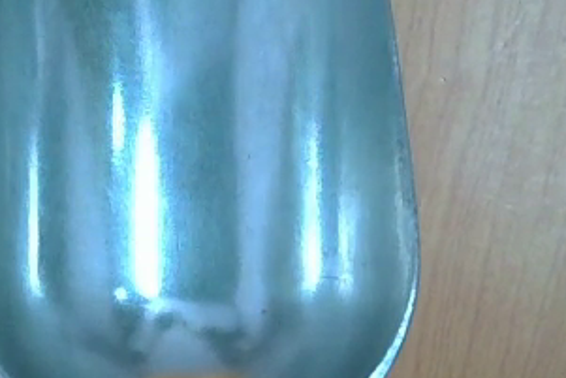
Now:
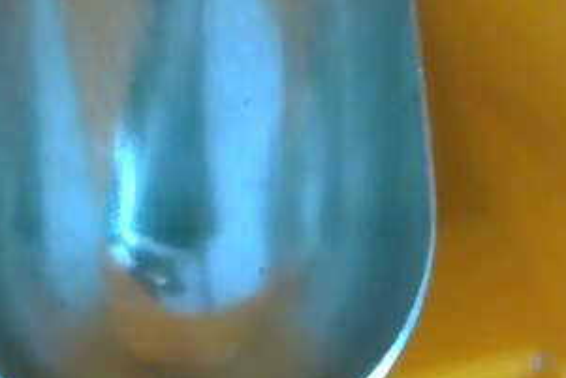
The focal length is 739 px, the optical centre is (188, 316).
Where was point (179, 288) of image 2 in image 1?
moved
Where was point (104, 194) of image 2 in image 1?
moved
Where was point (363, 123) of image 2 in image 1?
moved
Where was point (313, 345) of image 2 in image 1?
moved
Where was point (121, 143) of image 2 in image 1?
moved
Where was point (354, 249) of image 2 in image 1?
moved
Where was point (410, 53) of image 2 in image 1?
moved
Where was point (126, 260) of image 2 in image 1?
moved
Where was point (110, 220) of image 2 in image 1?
moved
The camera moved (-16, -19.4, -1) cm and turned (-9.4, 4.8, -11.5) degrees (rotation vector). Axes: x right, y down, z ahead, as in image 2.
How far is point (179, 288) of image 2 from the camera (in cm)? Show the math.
Match in image 1: it moved, so can't triangulate
Estimated depth ≈ 10.6 cm
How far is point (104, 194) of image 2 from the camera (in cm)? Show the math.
Match in image 1: it moved, so can't triangulate
Estimated depth ≈ 10.8 cm
